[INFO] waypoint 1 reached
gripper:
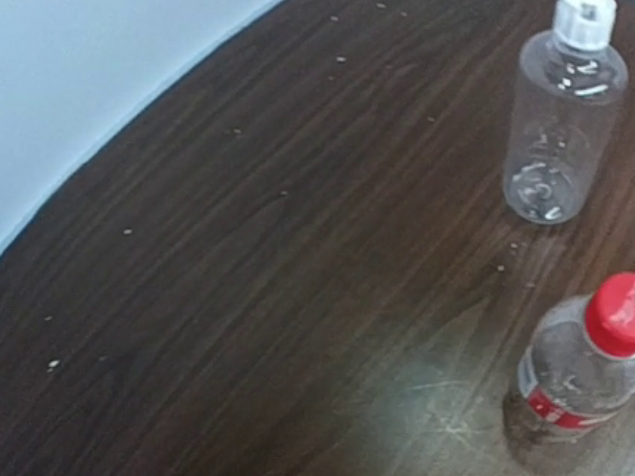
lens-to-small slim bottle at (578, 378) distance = 7 inches
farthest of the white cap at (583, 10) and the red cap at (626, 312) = the white cap
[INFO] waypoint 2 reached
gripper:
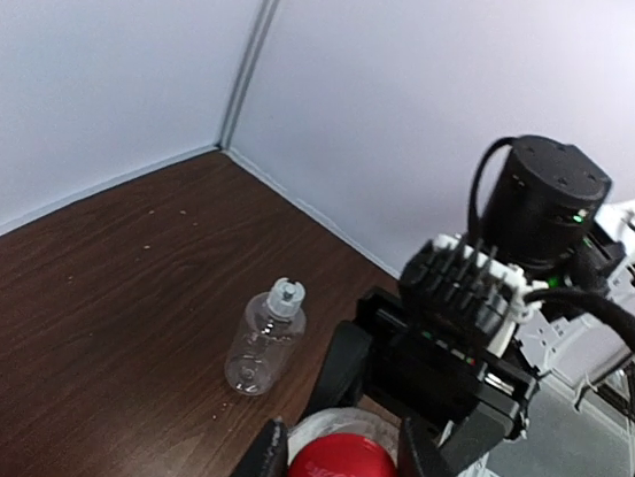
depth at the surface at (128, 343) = 18 inches
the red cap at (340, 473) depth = 3 inches
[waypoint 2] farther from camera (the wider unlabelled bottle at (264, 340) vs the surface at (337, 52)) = the surface at (337, 52)
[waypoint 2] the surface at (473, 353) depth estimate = 6 inches
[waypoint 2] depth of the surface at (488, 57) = 22 inches
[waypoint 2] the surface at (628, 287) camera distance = 14 inches
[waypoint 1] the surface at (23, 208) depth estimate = 20 inches
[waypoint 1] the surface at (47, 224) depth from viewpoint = 19 inches
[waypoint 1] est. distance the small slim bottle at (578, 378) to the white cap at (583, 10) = 8 inches
